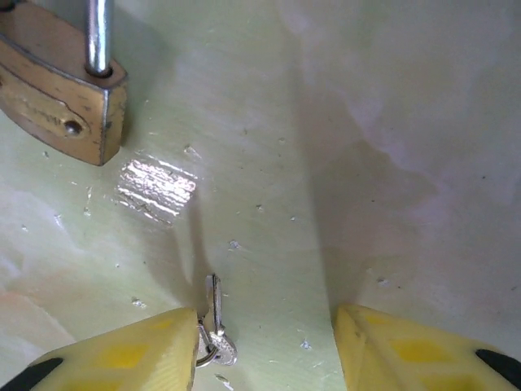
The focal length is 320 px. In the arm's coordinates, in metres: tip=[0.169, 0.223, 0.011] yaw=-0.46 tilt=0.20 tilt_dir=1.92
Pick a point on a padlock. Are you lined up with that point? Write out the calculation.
Padlock: pixel (63, 87)
Spot straight below the gripper: (269, 314)
Error right in the image: about -0.035 m
Error up in the image: about 0.065 m
Image right, in the arm's axes = (cos(yaw), sin(yaw)) = (cos(-0.46), sin(-0.46)) = (0.896, -0.444)
Image up, in the arm's axes = (-sin(yaw), cos(yaw)) = (0.444, 0.896)
Move = error right * image right + error up * image up = -0.035 * (0.896, -0.444) + 0.065 * (0.444, 0.896) = (-0.003, 0.074) m
Target = tip + move = (0.169, 0.223) + (-0.003, 0.074) = (0.166, 0.297) m
Length of the move = sqrt((-0.003)^2 + 0.074^2) = 0.074 m
Lined up (within 0.02 m)? 0.074 >= 0.02, so no
